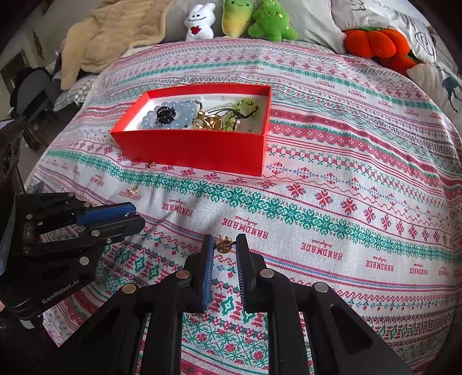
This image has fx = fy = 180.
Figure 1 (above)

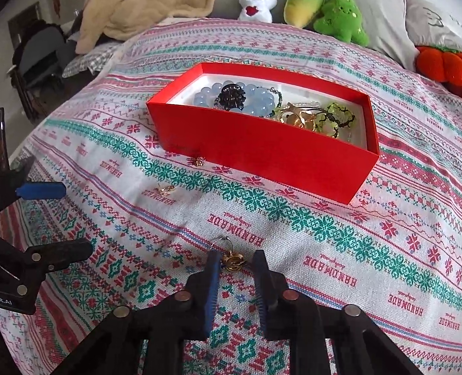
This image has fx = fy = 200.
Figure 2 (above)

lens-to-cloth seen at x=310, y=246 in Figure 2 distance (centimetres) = 12
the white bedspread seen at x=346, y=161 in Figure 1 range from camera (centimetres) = 17
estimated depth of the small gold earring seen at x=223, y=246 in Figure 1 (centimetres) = 13
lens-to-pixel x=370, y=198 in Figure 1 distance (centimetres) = 14
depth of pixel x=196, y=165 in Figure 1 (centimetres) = 19
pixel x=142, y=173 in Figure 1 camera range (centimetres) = 20
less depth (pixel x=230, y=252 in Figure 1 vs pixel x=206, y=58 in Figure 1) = pixel x=230, y=252 in Figure 1
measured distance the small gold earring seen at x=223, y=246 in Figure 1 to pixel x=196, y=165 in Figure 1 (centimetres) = 10
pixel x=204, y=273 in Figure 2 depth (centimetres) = 9
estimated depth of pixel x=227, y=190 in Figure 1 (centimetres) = 16
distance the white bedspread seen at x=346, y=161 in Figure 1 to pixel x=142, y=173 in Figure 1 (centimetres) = 24
